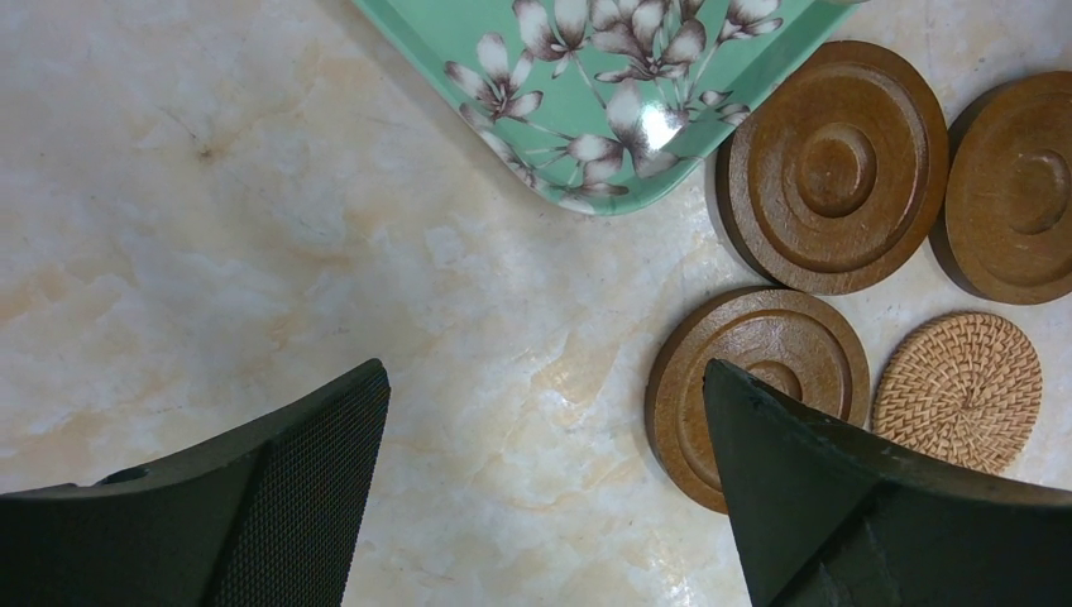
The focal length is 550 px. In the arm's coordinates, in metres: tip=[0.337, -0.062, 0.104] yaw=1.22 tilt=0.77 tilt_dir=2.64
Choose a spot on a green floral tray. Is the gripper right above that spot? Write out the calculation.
Green floral tray: pixel (601, 87)
Spot straight below the gripper: (515, 325)
Error right in the picture ≈ 0.034 m
Error up in the picture ≈ 0.098 m
Picture right, in the arm's axes = (cos(yaw), sin(yaw)) = (cos(1.22), sin(1.22)) = (0.344, 0.939)
Picture up, in the arm's axes = (-sin(yaw), cos(yaw)) = (-0.939, 0.344)
Move = error right × picture right + error up × picture up = 0.034 × (0.344, 0.939) + 0.098 × (-0.939, 0.344) = (-0.080, 0.066) m
Target = tip + move = (0.337, -0.062) + (-0.080, 0.066) = (0.257, 0.004) m
Distance to move = √((-0.080)² + 0.066²) = 0.104 m
Lined up (within 0.02 m)? 0.104 ≥ 0.02, so no
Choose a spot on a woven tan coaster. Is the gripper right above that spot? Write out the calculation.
Woven tan coaster: pixel (958, 398)
Spot straight below the gripper: (515, 325)
Error right in the picture ≈ 0.227 m
Error up in the picture ≈ -0.045 m
Picture right, in the arm's axes = (cos(yaw), sin(yaw)) = (cos(1.22), sin(1.22)) = (0.344, 0.939)
Picture up, in the arm's axes = (-sin(yaw), cos(yaw)) = (-0.939, 0.344)
Move = error right × picture right + error up × picture up = 0.227 × (0.344, 0.939) + (-0.045) × (-0.939, 0.344) = (0.120, 0.198) m
Target = tip + move = (0.337, -0.062) + (0.120, 0.198) = (0.457, 0.136) m
Distance to move = √(0.120² + 0.198²) = 0.232 m
Lined up (within 0.02 m)? 0.232 ≥ 0.02, so no
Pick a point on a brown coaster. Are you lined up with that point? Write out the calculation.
Brown coaster: pixel (832, 170)
Spot straight below the gripper: (515, 325)
Error right in the picture ≈ 0.140 m
Error up in the picture ≈ 0.067 m
Picture right, in the arm's axes = (cos(yaw), sin(yaw)) = (cos(1.22), sin(1.22)) = (0.344, 0.939)
Picture up, in the arm's axes = (-sin(yaw), cos(yaw)) = (-0.939, 0.344)
Move = error right × picture right + error up × picture up = 0.140 × (0.344, 0.939) + 0.067 × (-0.939, 0.344) = (-0.015, 0.155) m
Target = tip + move = (0.337, -0.062) + (-0.015, 0.155) = (0.322, 0.093) m
Distance to move = √((-0.015)² + 0.155²) = 0.156 m
Lined up (within 0.02 m)? 0.156 ≥ 0.02, so no
